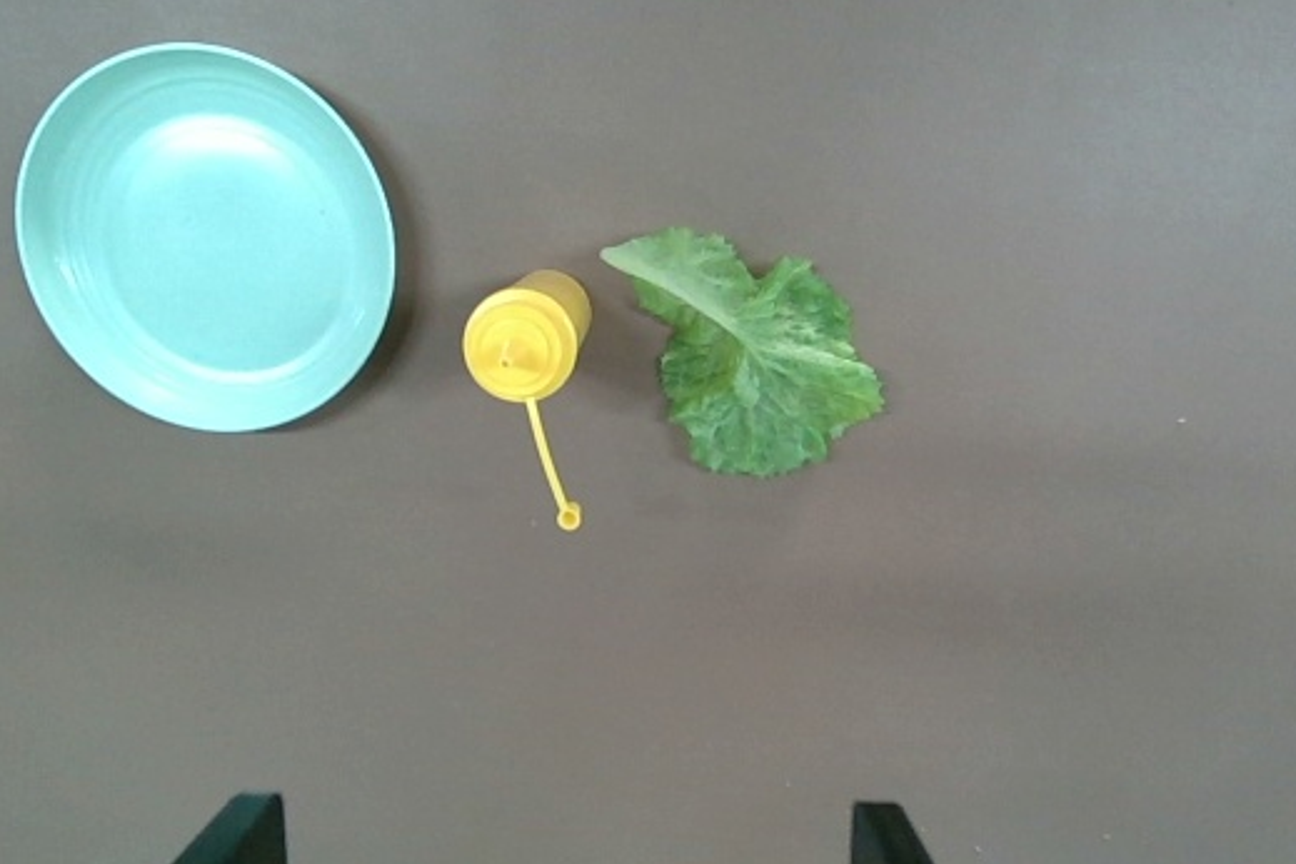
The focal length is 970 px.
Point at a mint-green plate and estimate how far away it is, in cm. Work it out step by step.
Location: (203, 216)
Edge pixels: (61, 93), (347, 379)
Size in the image = √((347 − 61)² + (379 − 93)²) = 404 px
Real size ≈ 19.9 cm
Distance from the camera = focal length × real size ÷ size in the image = 970 × 19.9 ÷ 404 = 47.8 cm
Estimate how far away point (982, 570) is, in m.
0.578
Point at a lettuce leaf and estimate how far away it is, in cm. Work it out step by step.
Location: (765, 378)
Edge pixels: (705, 236), (803, 463)
Size in the image = √((803 − 705)² + (463 − 236)²) = 247 px
Real size ≈ 13.8 cm
Distance from the camera = focal length × real size ÷ size in the image = 970 × 13.8 ÷ 247 = 54.2 cm
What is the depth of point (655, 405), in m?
0.553
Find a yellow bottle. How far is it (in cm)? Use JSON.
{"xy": [525, 330], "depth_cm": 39.1}
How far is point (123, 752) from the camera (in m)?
0.617
